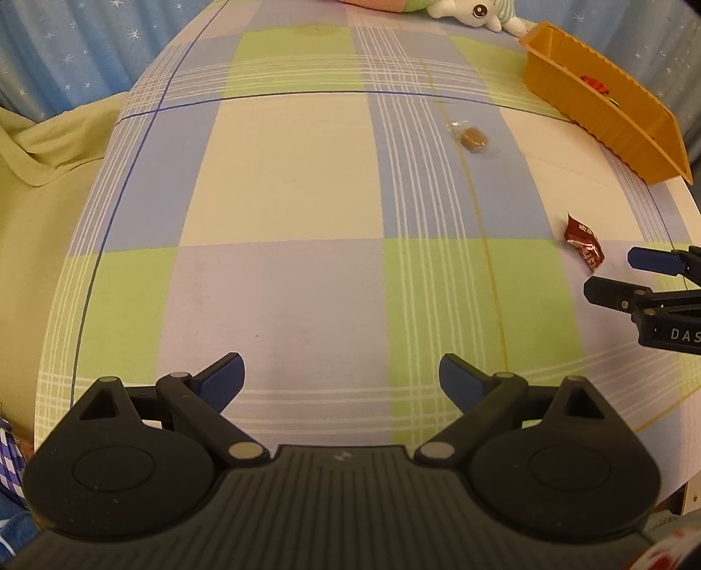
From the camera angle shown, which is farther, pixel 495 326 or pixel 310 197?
pixel 310 197

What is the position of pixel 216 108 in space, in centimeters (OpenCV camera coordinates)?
(-12.6, -17.0, 28.0)

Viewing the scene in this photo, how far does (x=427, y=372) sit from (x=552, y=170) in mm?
238

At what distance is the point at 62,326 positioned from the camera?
188mm

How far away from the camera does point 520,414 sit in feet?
0.269

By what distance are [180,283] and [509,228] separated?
0.248 metres

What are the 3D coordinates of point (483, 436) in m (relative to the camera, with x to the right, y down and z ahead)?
(0.034, 0.038, 0.066)

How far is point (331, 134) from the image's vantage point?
264mm

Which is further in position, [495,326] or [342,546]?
[495,326]

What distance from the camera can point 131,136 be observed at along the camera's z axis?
0.269m

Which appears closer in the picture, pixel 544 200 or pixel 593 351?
pixel 593 351

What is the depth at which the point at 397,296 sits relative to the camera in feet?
0.679

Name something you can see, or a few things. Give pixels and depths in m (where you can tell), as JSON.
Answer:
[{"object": "pale green cloth", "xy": [44, 176]}, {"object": "orange tray", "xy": [582, 110], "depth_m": 0.275}, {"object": "plush toy", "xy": [478, 11]}]

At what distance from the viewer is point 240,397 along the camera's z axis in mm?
179

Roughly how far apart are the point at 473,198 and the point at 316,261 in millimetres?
135

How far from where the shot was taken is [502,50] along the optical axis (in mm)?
366

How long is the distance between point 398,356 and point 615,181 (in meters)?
0.334

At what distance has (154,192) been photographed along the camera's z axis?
0.238 metres
